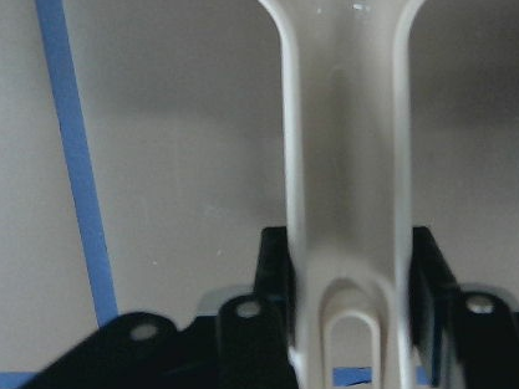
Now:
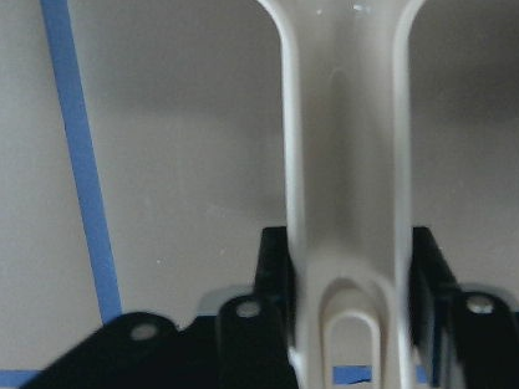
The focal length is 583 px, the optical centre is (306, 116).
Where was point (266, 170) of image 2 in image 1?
[264, 171]
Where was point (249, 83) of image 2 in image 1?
[247, 83]
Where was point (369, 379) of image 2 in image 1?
[368, 380]
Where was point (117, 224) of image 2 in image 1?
[113, 225]
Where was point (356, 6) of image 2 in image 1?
[356, 5]
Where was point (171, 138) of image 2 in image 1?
[167, 139]
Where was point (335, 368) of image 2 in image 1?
[334, 369]
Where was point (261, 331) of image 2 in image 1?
on the gripper
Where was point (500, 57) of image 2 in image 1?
[501, 57]
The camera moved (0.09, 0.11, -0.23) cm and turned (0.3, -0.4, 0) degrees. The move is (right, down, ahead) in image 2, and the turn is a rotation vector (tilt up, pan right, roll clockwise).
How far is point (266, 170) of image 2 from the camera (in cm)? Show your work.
Same point in image 1: (264, 171)
Lens distortion: small
Without the rotation = (264, 171) rotated by (-0.3, 0.4, 0) degrees = (268, 174)
Parallax in y = 174 - 170 = 4 px, too small to triangulate
Estimated depth: about 22.7 cm
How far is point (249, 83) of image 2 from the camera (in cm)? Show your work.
Same point in image 1: (247, 83)
Lens distortion: small
Without the rotation = (247, 83) rotated by (-0.3, 0.4, 0) degrees = (251, 86)
Parallax in y = 86 - 83 = 3 px, too small to triangulate
Estimated depth: about 21.6 cm
